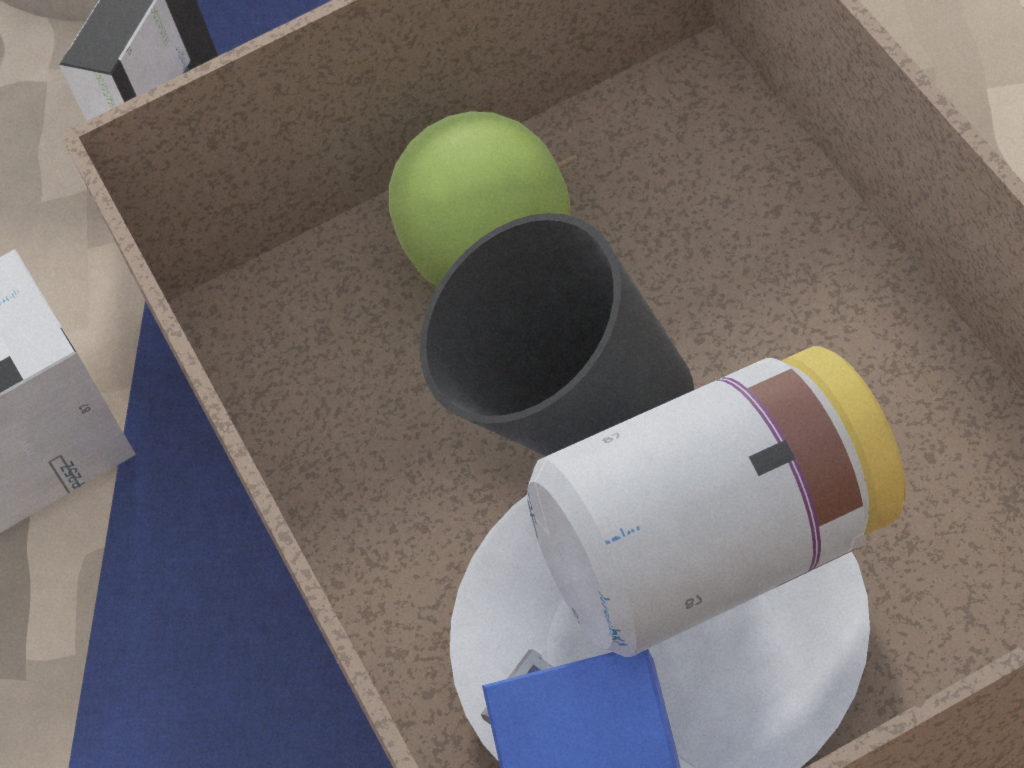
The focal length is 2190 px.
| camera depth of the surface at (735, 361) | 92cm |
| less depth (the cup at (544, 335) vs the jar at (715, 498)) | the jar |
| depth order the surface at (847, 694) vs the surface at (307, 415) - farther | the surface at (307, 415) |
